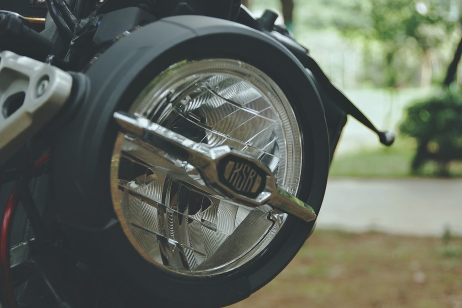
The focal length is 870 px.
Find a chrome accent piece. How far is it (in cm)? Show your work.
Location: (219, 167)
Edge pixels: (113, 115), (314, 216)
Apparent size = sqrt((314 - 113)^2 + (216 - 115)^2) = 225 px
True size ≈ 16.9 cm
Depth = focal length * true size / apparent size = 870 * 16.9 / 225 = 65.3 cm
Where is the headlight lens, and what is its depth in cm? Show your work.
Location: (180, 188)
Edge pixels: (169, 269), (240, 62)
Apparent size = sqrt((240 - 169)^2 + (269 - 62)^2) = 219 px
True size ≈ 17.6 cm
Depth = focal length * true size / apparent size = 870 * 17.6 / 219 = 69.9 cm
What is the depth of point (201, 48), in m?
0.652
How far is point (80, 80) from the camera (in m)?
0.623
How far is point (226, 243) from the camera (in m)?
0.721
